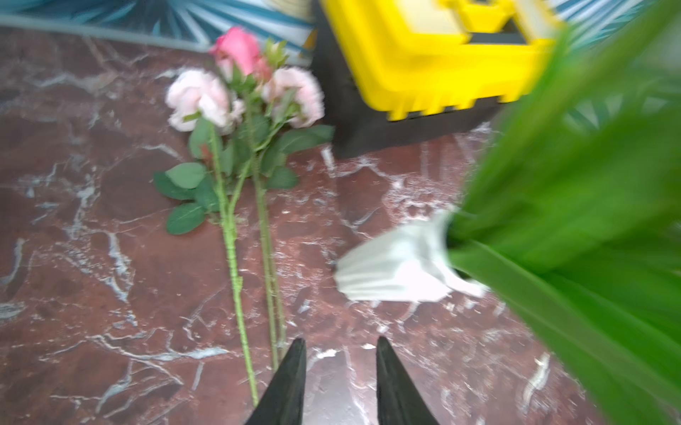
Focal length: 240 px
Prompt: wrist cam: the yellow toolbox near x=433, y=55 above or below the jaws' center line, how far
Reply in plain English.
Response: Aligning the fingers with the yellow toolbox, as seen in the wrist camera, takes a vertical move of 10.9 cm up.

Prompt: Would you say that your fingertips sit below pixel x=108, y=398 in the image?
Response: No.

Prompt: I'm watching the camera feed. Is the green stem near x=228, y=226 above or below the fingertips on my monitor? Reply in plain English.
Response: In the picture, the green stem near x=228, y=226 is above the fingertips.

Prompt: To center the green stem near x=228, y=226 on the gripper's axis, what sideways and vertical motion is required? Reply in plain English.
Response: To line the gripper up with the green stem near x=228, y=226 in its own frame, it should move 12.5 cm left and 4.7 cm down.

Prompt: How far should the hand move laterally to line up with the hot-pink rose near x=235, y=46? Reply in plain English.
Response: In the left-right direction, the hot-pink rose near x=235, y=46 is displaced from the claw by 11.3 cm left.

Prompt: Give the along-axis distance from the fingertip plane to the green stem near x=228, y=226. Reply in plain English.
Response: The forward offset of the green stem near x=228, y=226 from the gripper's fingertips along the gripper's axis is 16.9 cm.

